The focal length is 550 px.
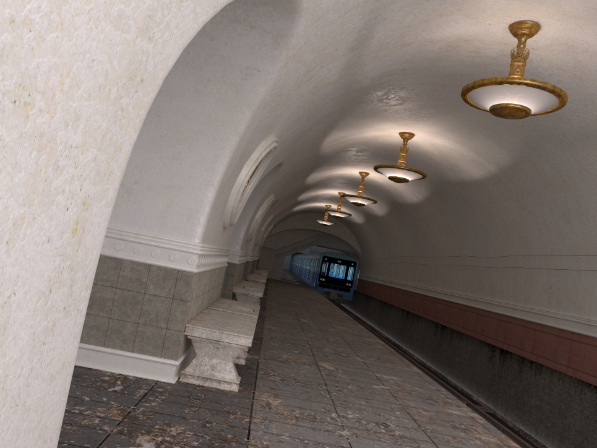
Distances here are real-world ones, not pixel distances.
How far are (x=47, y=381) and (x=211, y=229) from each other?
3577 mm

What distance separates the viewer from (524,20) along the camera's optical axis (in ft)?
17.9

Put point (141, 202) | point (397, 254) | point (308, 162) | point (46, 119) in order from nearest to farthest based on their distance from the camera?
point (46, 119) < point (141, 202) < point (308, 162) < point (397, 254)

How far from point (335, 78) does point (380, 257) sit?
62.1 feet

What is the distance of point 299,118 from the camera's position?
6909 millimetres

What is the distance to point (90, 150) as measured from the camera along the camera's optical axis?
172cm

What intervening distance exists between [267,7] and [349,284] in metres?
26.9

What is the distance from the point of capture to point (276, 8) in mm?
3642

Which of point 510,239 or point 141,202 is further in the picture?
point 510,239

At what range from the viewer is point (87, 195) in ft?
5.93

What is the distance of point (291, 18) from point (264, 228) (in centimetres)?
1438

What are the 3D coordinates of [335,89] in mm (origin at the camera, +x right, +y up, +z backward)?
(441, 1627, -6653)

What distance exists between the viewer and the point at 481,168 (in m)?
10.4

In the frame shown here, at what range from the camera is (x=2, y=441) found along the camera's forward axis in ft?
5.10

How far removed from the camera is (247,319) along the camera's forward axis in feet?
19.9

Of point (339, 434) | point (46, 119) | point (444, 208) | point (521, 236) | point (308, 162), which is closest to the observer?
point (46, 119)

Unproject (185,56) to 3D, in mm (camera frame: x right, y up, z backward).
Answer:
(-883, 1305, -4278)

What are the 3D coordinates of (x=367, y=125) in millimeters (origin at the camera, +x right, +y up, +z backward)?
(1241, 1757, -9862)

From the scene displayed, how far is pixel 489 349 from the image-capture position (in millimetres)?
12013

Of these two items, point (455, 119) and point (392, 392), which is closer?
point (392, 392)

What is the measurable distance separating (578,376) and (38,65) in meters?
9.05

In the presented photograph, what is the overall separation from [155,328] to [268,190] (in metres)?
6.52

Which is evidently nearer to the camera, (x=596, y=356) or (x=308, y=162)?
(x=596, y=356)
